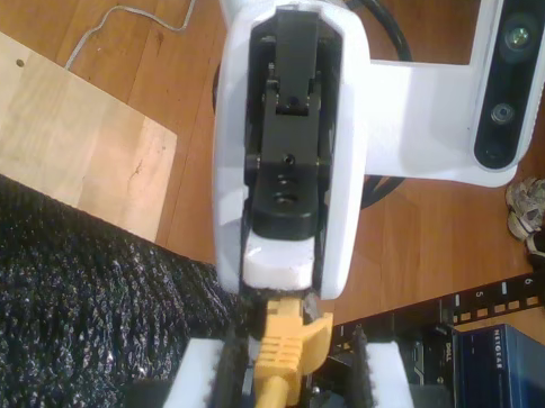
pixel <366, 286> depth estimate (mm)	2077
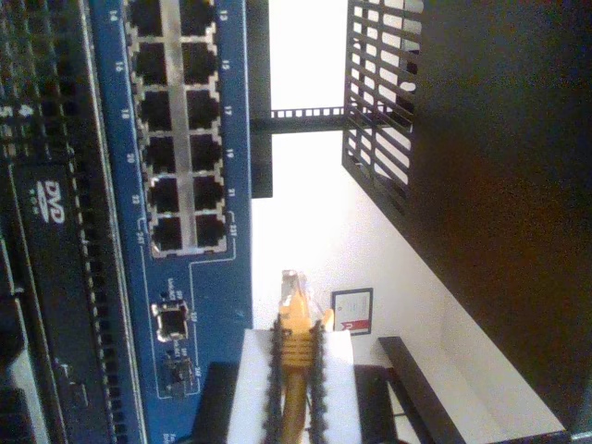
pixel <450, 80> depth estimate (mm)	375
